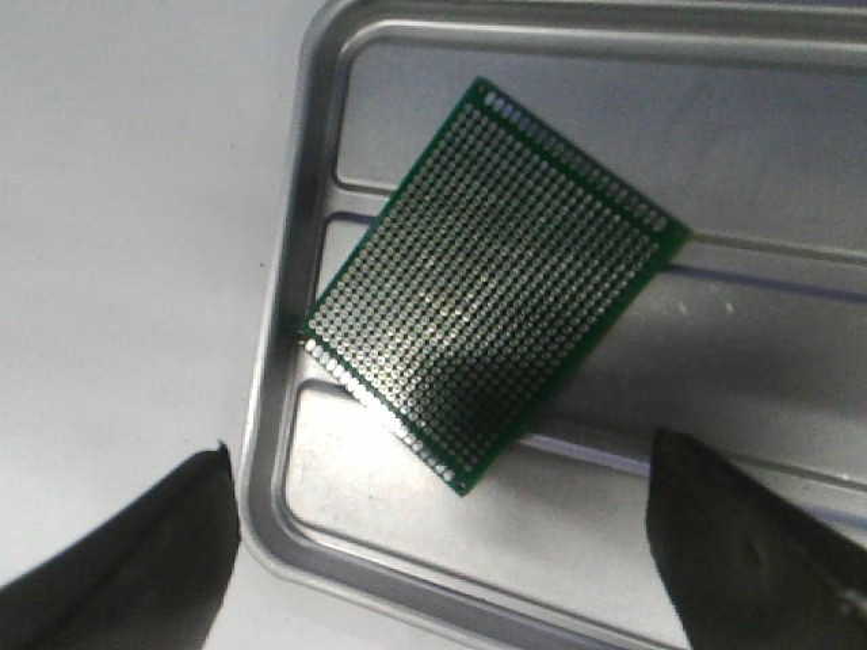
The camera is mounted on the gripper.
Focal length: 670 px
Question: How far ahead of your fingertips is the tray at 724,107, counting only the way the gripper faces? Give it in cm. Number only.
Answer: 5.1

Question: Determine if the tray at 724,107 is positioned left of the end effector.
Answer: no

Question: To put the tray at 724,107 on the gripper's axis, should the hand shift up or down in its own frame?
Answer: up

